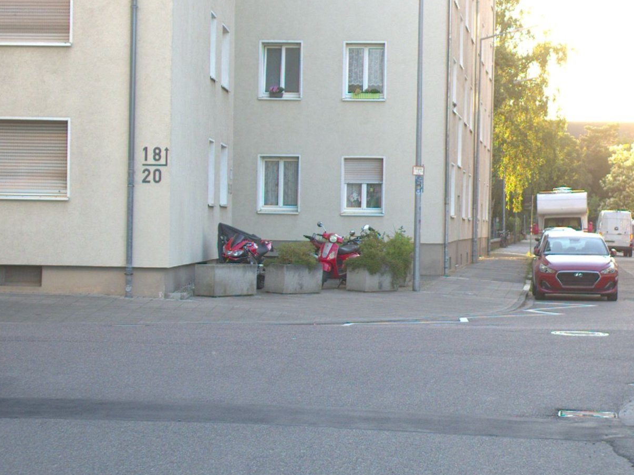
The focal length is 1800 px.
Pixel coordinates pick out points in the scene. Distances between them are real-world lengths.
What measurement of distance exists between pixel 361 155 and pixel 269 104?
2888 mm

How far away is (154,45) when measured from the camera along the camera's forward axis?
32465mm

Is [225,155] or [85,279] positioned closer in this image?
[85,279]

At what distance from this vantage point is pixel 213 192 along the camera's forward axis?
36.7 meters

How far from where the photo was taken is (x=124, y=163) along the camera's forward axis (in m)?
32.5

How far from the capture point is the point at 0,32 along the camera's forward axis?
32.9 metres

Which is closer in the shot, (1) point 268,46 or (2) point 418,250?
(2) point 418,250

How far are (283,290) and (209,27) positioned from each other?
5363mm

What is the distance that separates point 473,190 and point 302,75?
7482 millimetres

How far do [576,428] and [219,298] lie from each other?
19464mm

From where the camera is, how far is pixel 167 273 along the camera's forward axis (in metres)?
32.6

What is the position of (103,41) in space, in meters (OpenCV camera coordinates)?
(-3.84, -3.51, 32.55)

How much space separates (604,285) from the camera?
37898mm

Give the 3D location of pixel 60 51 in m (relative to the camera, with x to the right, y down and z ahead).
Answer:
(-4.61, -3.33, 32.57)

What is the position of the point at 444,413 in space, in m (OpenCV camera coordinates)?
(1.07, 1.47, 15.13)

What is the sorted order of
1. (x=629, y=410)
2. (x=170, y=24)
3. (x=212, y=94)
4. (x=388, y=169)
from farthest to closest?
(x=388, y=169), (x=212, y=94), (x=170, y=24), (x=629, y=410)

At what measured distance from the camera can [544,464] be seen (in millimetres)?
12461

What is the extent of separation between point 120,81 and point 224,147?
6382 millimetres

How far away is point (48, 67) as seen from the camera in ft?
107

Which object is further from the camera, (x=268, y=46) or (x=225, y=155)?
(x=268, y=46)

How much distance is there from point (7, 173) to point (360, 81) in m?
17.5

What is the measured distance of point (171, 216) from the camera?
1279 inches

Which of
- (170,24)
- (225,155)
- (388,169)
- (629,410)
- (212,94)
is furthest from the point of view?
(388,169)
